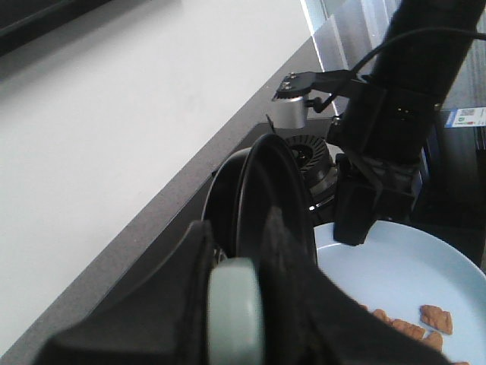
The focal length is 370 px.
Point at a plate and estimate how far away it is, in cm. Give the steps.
Location: (404, 269)
Endpoints: (388, 314), (436, 237)
Span in the image = √((436 - 388)² + (314 - 237)²) = 91 px
Physical span ≈ 7.3 cm
Depth = focal length · physical span / span in the image = 370 · 7.3 / 91 = 29.7 cm
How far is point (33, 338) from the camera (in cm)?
51.2
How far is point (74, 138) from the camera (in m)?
0.571
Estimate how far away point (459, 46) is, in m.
0.246
